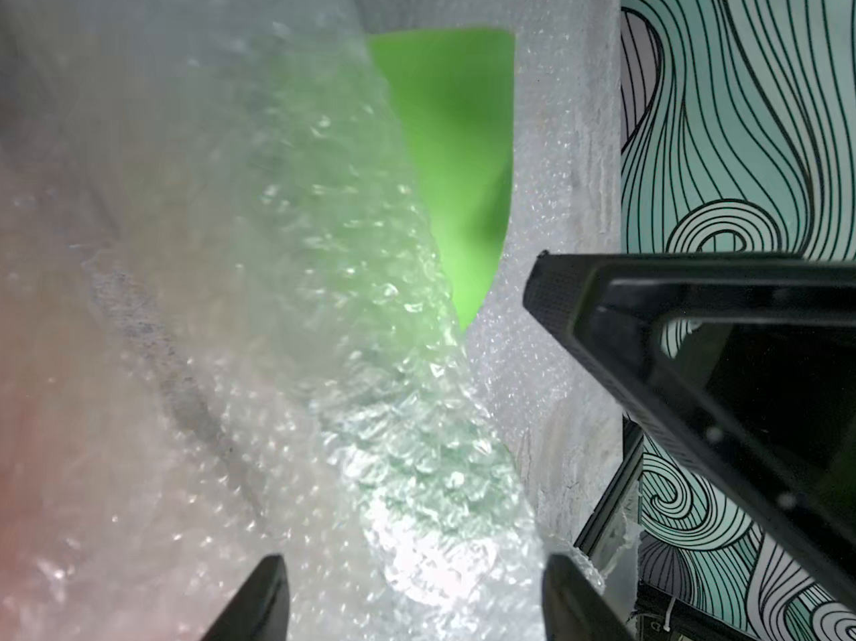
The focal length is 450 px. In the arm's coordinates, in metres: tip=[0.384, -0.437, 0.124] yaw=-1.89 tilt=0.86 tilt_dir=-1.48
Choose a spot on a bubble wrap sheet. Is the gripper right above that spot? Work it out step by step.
Bubble wrap sheet: at (125, 372)
Where the gripper would land: (216, 429)
Error right in the image ≈ -0.025 m
Error up in the image ≈ 0.025 m
Image right, in the arm's axes = (cos(yaw), sin(yaw)) = (cos(-1.89), sin(-1.89)) = (-0.314, -0.949)
Image up, in the arm's axes = (-sin(yaw), cos(yaw)) = (0.949, -0.314)
Move = error right * image right + error up * image up = -0.025 * (-0.314, -0.949) + 0.025 * (0.949, -0.314) = (0.032, 0.016) m
Target = tip + move = (0.384, -0.437) + (0.032, 0.016) = (0.416, -0.421) m
Distance to move = sqrt(0.032^2 + 0.016^2) = 0.036 m
Lined up (within 0.02 m)? 0.036 >= 0.02, so no
